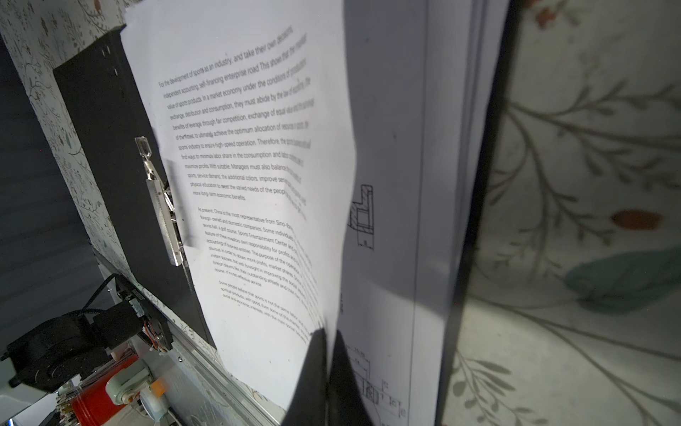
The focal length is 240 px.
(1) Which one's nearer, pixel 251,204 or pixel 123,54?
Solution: Pixel 251,204.
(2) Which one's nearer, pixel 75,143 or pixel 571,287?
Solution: Pixel 571,287.
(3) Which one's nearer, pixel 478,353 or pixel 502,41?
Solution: Pixel 502,41.
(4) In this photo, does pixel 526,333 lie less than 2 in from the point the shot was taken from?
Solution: No.
